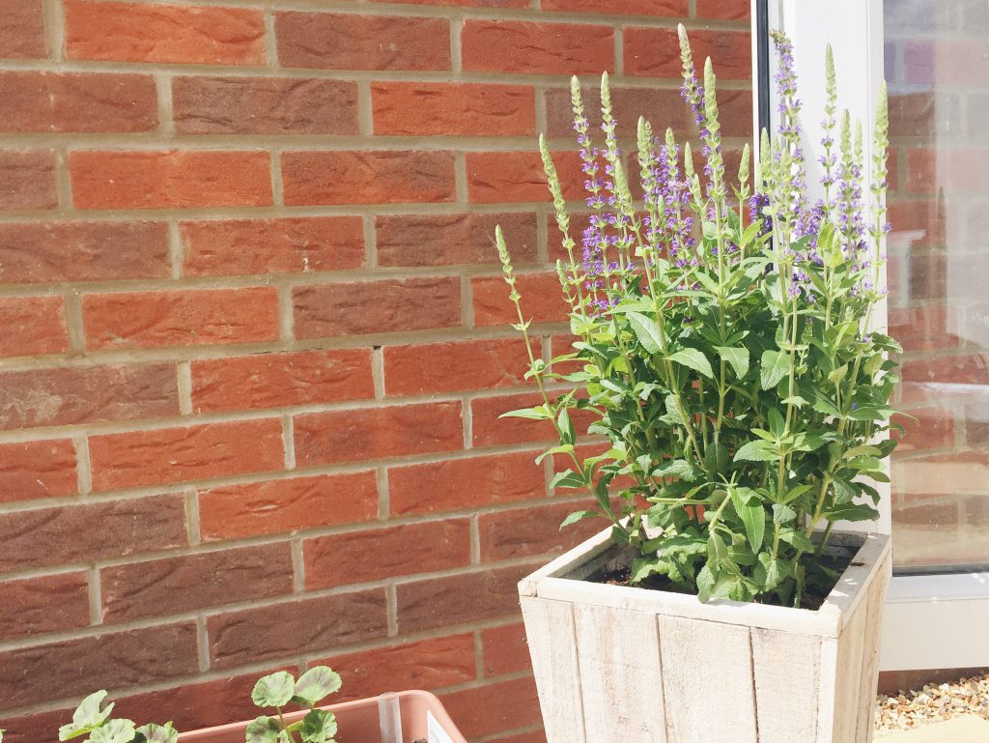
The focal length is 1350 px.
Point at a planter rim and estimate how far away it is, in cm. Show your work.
Location: (714, 611)
Opposite edges: (519, 584), (865, 592)
Size in the image = √((865 − 519)² + (592 − 584)²) = 346 px
True size ≈ 30.7 cm
Distance from the camera = focal length × true size ÷ size in the image = 1350 × 30.7 ÷ 346 = 119.8 cm
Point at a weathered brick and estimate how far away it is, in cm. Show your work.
Location: (169, 180)
Opposite edges: (72, 180), (270, 180)
Size in the image = 270 − 72 = 198 px
True size ≈ 20.2 cm
Distance from the camera = focal length × true size ÷ size in the image = 1350 × 20.2 ÷ 198 = 137.7 cm
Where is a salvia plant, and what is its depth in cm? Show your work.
Location: (721, 343)
Opposite edges: (682, 27), (729, 596)
Size in the image = √((729 − 682)² + (596 − 27)²) = 571 px
True size ≈ 51.7 cm
Distance from the camera = focal length × true size ÷ size in the image = 1350 × 51.7 ÷ 571 = 122.2 cm
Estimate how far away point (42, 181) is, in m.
1.33
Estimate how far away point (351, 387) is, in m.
1.45
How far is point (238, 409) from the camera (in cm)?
141.1
